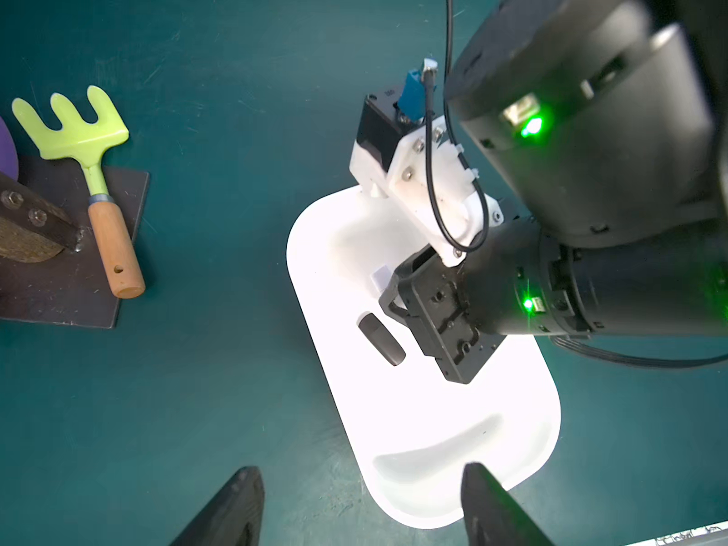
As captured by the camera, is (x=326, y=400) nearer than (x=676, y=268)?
No

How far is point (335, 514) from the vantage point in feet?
0.821

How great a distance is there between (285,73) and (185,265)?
0.221m

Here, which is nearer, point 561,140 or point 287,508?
point 561,140

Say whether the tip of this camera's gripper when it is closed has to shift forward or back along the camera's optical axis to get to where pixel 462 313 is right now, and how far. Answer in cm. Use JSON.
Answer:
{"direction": "forward", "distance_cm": 7.8}

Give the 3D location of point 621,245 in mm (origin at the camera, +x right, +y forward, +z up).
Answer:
(83, 98, 8)

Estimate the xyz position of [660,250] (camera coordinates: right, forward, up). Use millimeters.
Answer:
(87, 89, 6)

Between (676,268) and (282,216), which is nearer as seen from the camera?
(676,268)

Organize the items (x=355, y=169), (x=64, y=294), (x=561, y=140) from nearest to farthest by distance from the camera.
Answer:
1. (x=561, y=140)
2. (x=355, y=169)
3. (x=64, y=294)

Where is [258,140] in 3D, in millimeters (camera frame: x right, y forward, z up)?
(-108, 319, 126)

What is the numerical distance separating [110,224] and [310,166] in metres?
0.180

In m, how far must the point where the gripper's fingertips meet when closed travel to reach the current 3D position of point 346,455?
0.194

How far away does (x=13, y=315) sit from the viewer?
25.1cm

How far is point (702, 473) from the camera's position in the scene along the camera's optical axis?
11.88 inches

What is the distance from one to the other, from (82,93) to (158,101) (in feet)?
0.226

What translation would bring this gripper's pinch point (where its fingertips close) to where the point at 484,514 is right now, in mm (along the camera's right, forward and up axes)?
(29, -22, -1)

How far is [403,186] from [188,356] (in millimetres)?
228

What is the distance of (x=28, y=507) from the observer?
8.86 inches

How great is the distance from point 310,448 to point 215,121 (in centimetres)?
31.1

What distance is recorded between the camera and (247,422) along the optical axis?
0.846 ft

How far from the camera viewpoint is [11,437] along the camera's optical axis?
0.234m

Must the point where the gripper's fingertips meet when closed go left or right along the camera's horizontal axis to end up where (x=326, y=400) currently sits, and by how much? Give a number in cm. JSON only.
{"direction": "left", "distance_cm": 3.4}

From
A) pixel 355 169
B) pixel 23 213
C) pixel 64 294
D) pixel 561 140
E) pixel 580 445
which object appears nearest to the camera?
pixel 561 140

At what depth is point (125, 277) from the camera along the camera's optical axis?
0.247 metres

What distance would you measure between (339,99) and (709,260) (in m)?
0.337

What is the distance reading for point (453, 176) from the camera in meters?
0.161

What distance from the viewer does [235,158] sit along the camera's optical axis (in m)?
0.311
